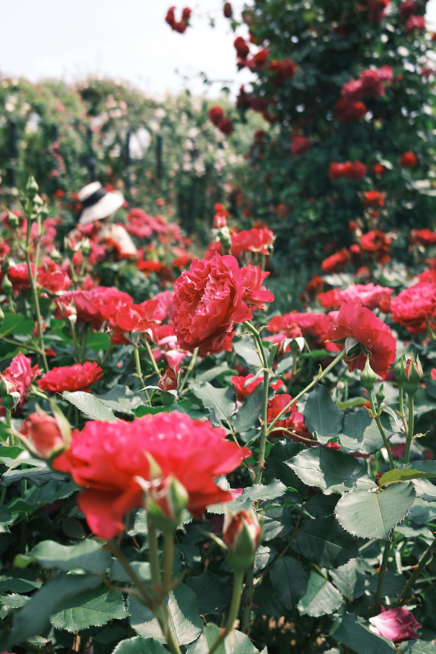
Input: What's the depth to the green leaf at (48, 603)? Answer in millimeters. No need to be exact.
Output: Around 268mm
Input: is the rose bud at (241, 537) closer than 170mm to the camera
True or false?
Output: False
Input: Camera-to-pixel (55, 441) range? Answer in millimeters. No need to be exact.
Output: Around 280mm
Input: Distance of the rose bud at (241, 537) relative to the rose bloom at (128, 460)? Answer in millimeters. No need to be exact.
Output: Around 74mm
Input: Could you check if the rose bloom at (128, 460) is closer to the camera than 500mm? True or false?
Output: True
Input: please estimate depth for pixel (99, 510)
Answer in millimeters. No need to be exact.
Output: Around 269mm
